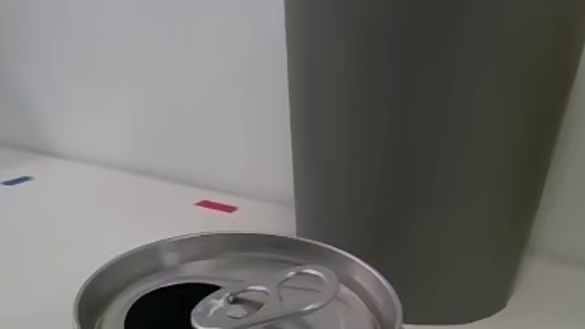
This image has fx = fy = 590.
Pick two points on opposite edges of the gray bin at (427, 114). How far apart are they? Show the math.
Physical span ≈ 16.3 cm
Opposite edges: (292, 130), (557, 130)
Span in pixels = 557 - 292 = 265 px
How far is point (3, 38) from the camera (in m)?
0.773
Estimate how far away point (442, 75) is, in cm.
31.9
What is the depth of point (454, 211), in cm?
35.1
